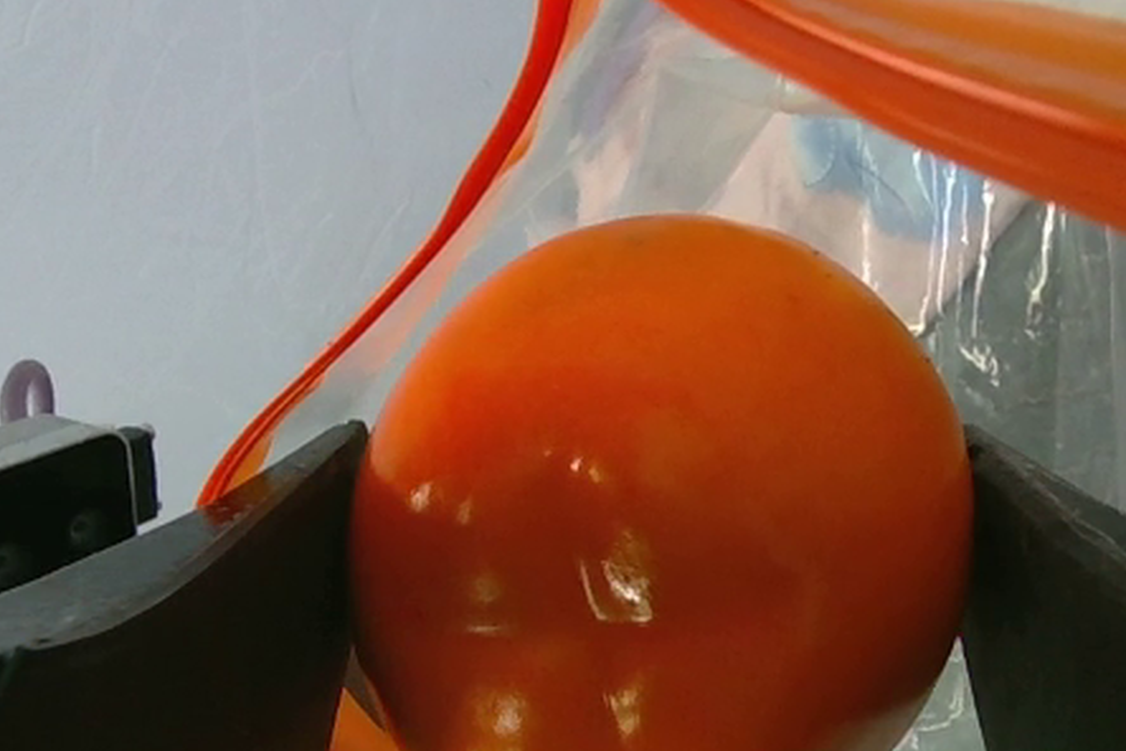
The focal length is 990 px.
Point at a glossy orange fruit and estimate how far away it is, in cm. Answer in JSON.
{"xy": [660, 501], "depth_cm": 10.1}
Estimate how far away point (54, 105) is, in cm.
65.3
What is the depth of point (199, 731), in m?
0.09
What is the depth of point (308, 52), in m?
0.71
